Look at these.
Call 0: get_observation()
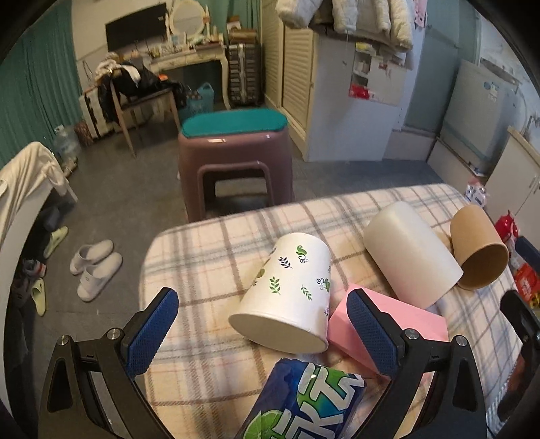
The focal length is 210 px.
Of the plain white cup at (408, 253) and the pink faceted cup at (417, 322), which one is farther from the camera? the plain white cup
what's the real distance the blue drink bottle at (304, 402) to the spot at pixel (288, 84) 173.0 centimetres
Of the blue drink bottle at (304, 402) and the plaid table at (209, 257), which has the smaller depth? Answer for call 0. the blue drink bottle
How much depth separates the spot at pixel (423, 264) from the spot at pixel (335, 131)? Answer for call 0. 91.1 centimetres
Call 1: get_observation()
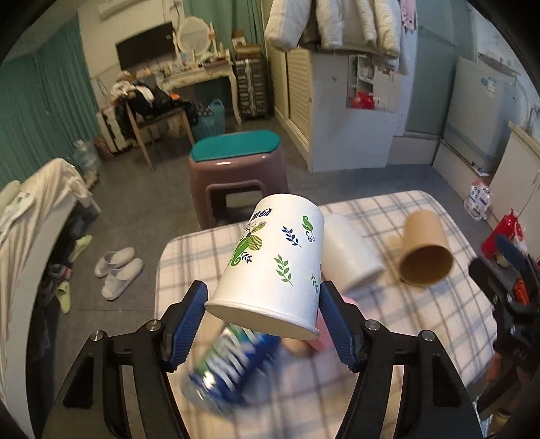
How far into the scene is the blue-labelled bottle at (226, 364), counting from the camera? 15.8 centimetres
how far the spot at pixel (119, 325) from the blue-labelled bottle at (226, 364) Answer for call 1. 90.1 centimetres
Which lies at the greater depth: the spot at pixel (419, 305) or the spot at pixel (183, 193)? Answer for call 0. the spot at pixel (183, 193)
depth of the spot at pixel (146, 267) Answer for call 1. 92.7 centimetres
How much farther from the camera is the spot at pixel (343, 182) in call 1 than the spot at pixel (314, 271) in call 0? 108.6 centimetres
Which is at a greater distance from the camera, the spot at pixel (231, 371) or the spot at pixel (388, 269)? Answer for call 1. the spot at pixel (388, 269)
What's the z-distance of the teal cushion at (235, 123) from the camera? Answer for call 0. 52.8 centimetres
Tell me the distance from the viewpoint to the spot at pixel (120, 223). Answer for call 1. 117.7 centimetres
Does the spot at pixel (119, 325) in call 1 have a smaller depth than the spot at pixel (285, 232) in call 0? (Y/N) N
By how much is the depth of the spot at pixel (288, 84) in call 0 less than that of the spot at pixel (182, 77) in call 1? 22.6 centimetres
